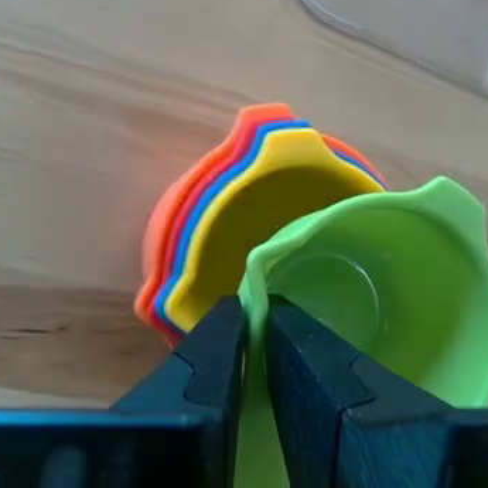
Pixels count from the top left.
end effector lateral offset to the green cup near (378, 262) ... 3 cm to the right
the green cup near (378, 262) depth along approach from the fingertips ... 2 cm
